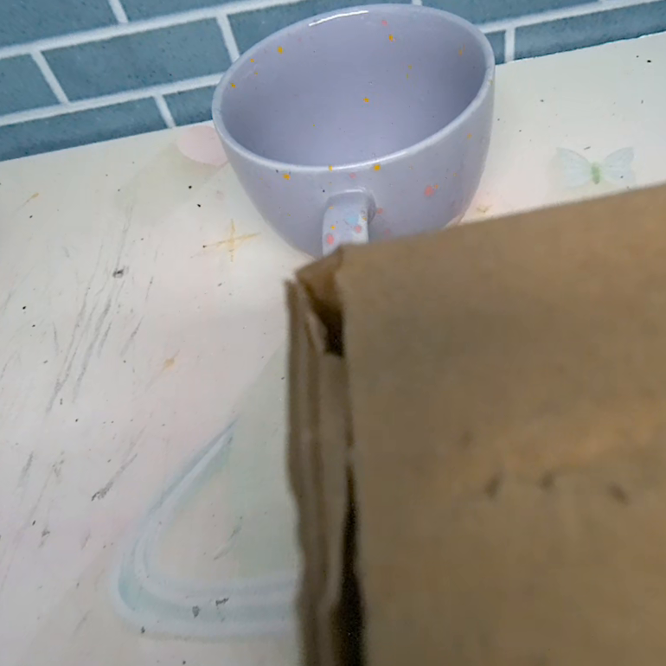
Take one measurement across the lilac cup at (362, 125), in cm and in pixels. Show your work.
Physical size ≈ 10.4 cm
Endpoints: (226, 156), (494, 96)
Size in the image = √((494 - 226)² + (156 - 96)²) = 275 px
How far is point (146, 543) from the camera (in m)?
0.216
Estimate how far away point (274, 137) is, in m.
0.279
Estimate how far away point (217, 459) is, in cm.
23.3
